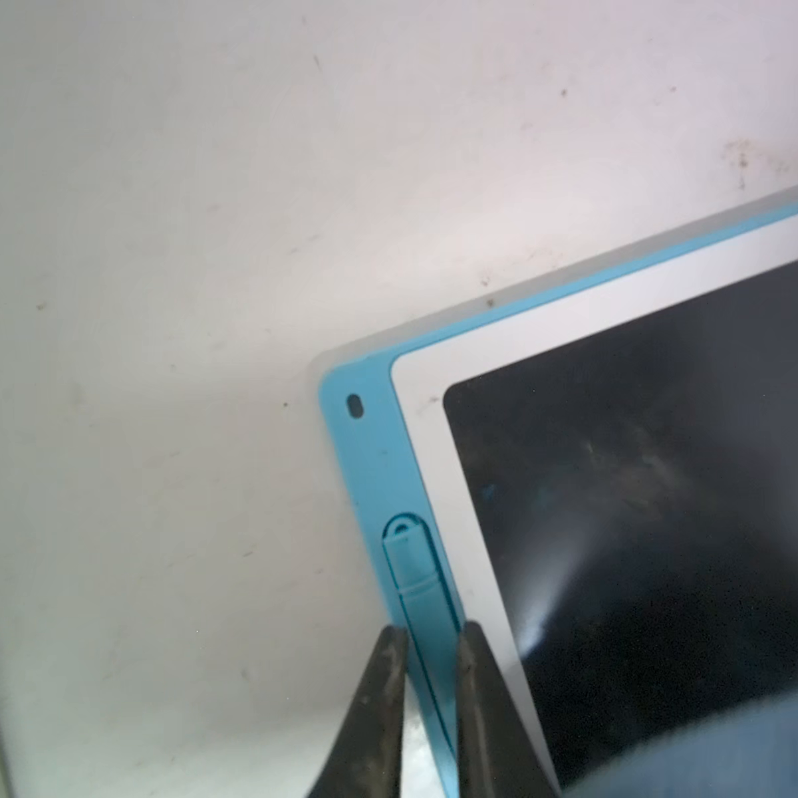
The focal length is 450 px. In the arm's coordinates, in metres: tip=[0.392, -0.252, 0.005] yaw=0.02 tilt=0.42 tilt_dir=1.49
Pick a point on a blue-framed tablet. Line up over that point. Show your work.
Blue-framed tablet: pixel (637, 450)
Spot straight below the gripper: (433, 646)
Gap right in the picture: about 0.042 m
Gap up in the picture: about 0.039 m
Picture right, in the arm's axes = (cos(yaw), sin(yaw)) = (cos(0.02), sin(0.02)) = (1.000, 0.020)
Picture up, in the arm's axes = (-sin(yaw), cos(yaw)) = (-0.020, 1.000)
Move = gap right * picture right + gap up * picture up = 0.042 * (1.000, 0.020) + 0.039 * (-0.020, 1.000) = (0.041, 0.040) m
Goal = tip + move = (0.392, -0.252) + (0.041, 0.040) = (0.433, -0.212) m
Distance to move = sqrt(0.041^2 + 0.040^2) = 0.057 m
Lined up before moving (within 0.02 m)? 0.057 >= 0.02, so no
